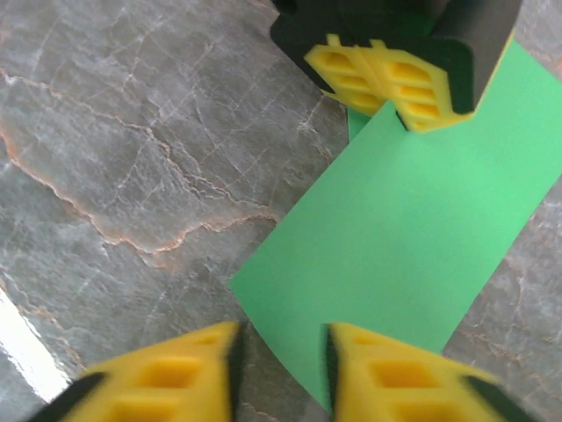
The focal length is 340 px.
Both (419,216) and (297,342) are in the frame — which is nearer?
(297,342)

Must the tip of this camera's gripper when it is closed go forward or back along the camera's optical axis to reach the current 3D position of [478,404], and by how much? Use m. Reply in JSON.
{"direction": "back", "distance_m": 0.038}

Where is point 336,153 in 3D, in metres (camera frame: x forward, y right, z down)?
(0.145, 0.022, -0.023)

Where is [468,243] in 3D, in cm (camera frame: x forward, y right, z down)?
(14.2, 7.7, 1.5)

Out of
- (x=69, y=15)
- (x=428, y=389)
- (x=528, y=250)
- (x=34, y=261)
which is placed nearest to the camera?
(x=428, y=389)

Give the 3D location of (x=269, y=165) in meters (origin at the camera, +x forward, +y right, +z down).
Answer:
(0.136, -0.006, -0.017)

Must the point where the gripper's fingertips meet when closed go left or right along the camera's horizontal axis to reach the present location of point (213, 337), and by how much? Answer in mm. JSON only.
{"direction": "left", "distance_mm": 17}

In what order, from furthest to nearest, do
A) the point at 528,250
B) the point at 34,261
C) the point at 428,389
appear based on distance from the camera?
the point at 528,250 → the point at 34,261 → the point at 428,389

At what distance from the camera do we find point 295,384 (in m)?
0.121

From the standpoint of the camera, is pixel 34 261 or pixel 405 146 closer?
pixel 34 261

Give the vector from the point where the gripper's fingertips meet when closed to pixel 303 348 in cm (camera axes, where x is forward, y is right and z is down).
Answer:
(1.9, 0.6, 1.1)

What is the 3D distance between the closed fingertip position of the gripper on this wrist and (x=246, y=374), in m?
0.035

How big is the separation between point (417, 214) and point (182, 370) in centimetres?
10.2

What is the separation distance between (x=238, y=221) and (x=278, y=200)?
0.059ft

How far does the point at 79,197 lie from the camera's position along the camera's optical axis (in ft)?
0.385

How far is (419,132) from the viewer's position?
128mm

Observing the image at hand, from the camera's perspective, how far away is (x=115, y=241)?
11.7cm

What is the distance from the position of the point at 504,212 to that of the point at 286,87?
0.364 feet

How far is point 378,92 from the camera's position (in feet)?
0.350

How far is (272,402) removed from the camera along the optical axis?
11.7 cm

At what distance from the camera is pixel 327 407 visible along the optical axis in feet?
0.387

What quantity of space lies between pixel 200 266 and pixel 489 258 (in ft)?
0.392

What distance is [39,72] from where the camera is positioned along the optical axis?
0.124 metres

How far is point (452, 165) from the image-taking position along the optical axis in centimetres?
14.7

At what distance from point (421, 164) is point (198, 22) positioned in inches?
4.35

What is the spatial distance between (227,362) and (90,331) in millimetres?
62

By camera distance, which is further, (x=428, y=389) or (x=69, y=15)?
(x=69, y=15)
